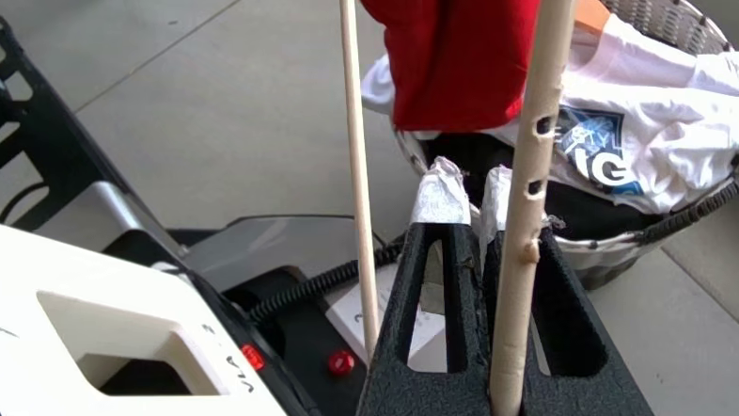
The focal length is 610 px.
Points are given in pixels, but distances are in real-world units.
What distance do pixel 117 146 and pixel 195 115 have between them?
14.5 centimetres

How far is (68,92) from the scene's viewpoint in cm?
116.7

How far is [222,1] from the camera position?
1187 millimetres

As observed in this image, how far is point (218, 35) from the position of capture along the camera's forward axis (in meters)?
1.160

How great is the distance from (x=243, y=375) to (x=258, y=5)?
907 millimetres

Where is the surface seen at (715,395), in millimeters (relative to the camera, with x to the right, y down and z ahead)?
(490, 266, 822)

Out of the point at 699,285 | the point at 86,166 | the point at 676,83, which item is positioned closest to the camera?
the point at 86,166

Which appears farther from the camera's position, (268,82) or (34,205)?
(268,82)

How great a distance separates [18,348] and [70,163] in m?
0.303

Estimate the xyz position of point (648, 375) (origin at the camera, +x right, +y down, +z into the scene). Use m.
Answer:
(0.403, 0.242, 0.849)

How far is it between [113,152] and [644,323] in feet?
3.028

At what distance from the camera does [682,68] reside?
2.026ft

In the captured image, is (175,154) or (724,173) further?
(175,154)

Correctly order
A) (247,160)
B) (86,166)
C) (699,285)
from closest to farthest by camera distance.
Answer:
1. (86,166)
2. (699,285)
3. (247,160)

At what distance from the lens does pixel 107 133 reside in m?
1.123

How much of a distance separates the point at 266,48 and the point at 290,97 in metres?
0.116

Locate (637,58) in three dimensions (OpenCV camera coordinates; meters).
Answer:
(0.293, -0.163, 0.643)

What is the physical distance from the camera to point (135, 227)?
480mm

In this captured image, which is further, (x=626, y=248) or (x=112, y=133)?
(x=112, y=133)

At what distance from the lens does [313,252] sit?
713 mm

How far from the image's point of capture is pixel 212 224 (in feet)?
3.370

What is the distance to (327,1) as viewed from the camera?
115.7cm

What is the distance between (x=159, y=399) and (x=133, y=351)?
0.326 feet
